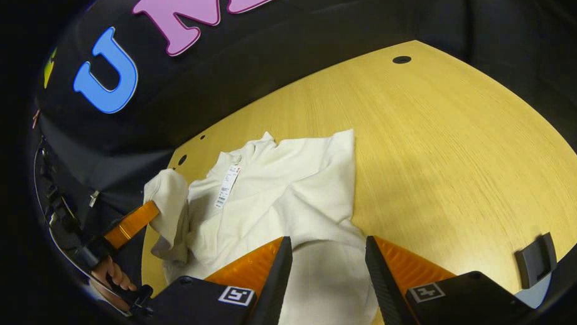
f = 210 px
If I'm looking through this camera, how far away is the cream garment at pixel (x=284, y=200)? 26.4 centimeters
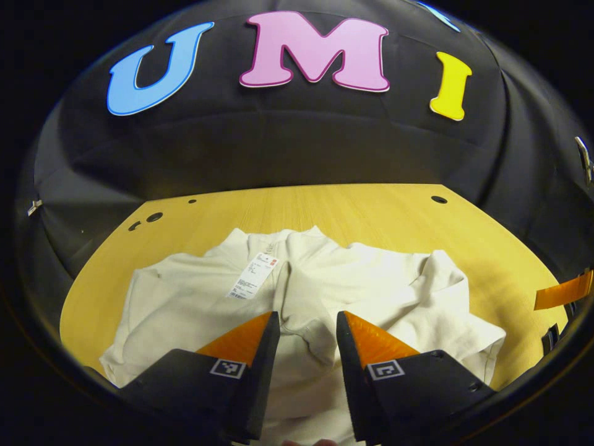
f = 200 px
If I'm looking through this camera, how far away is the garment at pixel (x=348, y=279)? 25.5 centimeters
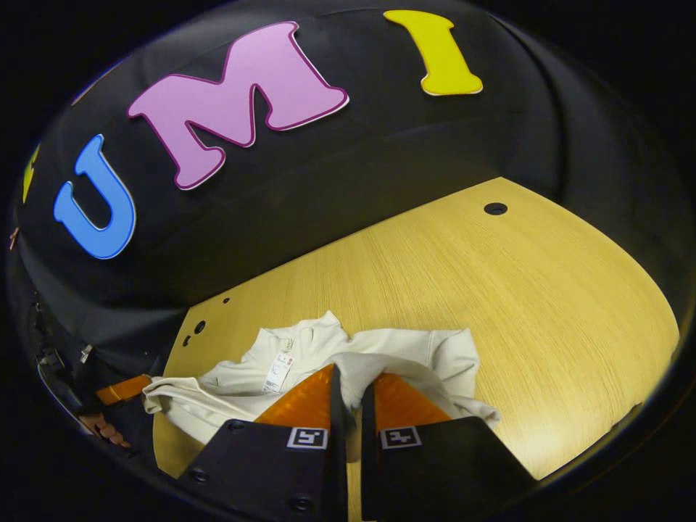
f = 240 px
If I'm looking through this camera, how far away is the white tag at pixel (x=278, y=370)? 34.7 centimeters
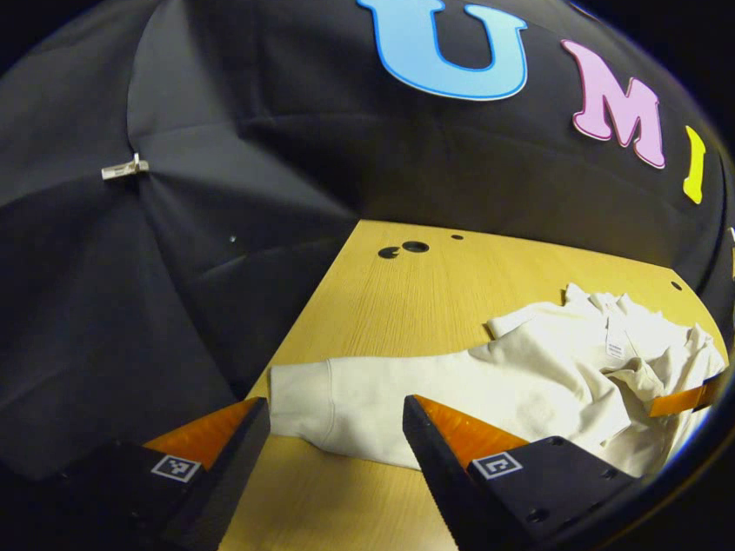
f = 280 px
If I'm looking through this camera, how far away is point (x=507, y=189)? 54.2 centimeters
